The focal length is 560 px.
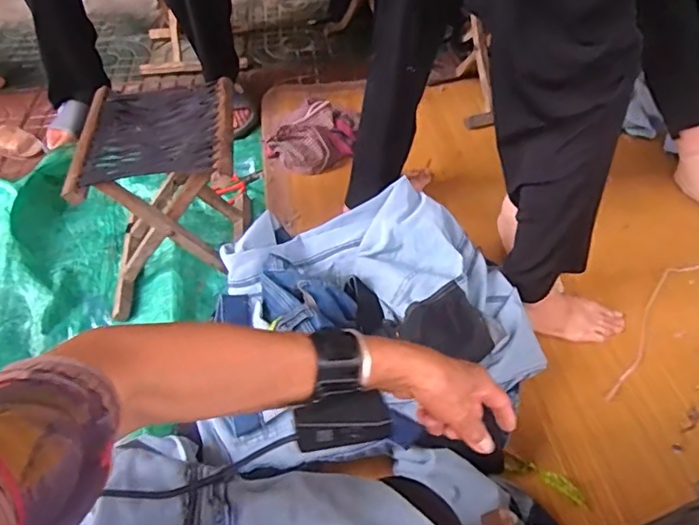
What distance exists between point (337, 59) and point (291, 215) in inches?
25.38

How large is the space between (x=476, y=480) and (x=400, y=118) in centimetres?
61.7

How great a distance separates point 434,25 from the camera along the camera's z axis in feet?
2.98

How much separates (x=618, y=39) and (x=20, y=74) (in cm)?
164.3

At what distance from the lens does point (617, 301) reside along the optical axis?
3.397 ft

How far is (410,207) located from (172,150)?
403 millimetres

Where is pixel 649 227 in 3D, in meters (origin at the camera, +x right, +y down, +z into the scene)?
(0.599, -0.071, 1.169)

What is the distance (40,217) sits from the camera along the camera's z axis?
1.18 meters

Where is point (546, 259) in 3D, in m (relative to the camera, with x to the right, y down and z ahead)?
(0.301, -0.005, 0.887)

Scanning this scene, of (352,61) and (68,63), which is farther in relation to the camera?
(352,61)

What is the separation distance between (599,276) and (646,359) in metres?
0.17

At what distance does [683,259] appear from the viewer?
43.94 inches

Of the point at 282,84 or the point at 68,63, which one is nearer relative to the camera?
the point at 68,63

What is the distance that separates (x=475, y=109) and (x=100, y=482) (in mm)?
1336

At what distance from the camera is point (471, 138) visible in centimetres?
139.5

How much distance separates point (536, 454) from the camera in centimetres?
85.4

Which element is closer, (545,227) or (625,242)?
(545,227)

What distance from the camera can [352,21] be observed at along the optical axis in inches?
67.81

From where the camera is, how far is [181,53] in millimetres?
1697

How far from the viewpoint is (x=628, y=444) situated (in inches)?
34.07

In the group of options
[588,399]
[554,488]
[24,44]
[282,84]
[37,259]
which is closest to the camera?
[554,488]

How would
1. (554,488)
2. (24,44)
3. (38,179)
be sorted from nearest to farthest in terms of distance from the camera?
(554,488) < (38,179) < (24,44)

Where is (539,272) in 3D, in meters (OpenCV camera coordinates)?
(0.297, 0.015, 0.907)
